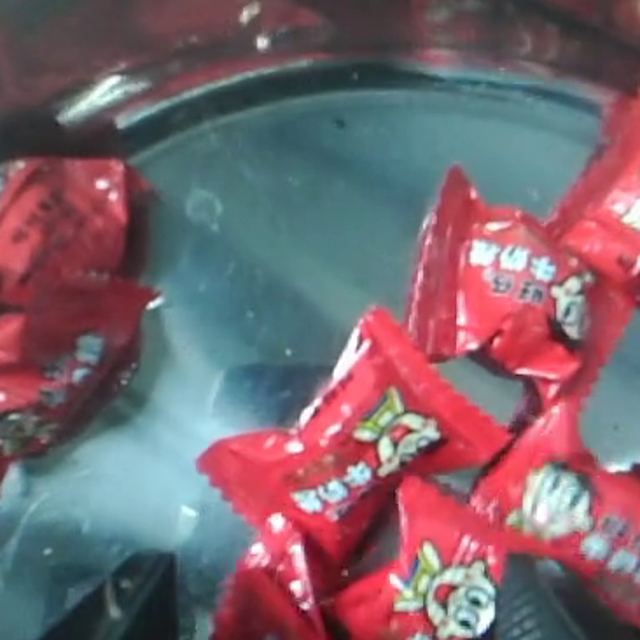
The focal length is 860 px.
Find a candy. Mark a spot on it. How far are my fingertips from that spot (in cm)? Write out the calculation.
Where the fingertips would meet: at (341, 613), depth ≈ 12.0 cm
Candy: at (389, 420), depth ≈ 12.8 cm
Ahead = object depth - fingertip depth = 12.8 - 12.0 = 0.8 cm
Right of the fingertips ≈ 0.7 cm
Down from the fingertips ≈ -2.6 cm
Distance = sqrt(ahead^2 + right^2 + down^2) = sqrt(0.8^2 + 0.7^2 + (-2.6)^2) = 2.8 cm
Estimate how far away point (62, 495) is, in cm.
14.7
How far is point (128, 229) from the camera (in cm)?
14.0
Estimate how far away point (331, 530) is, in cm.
13.2
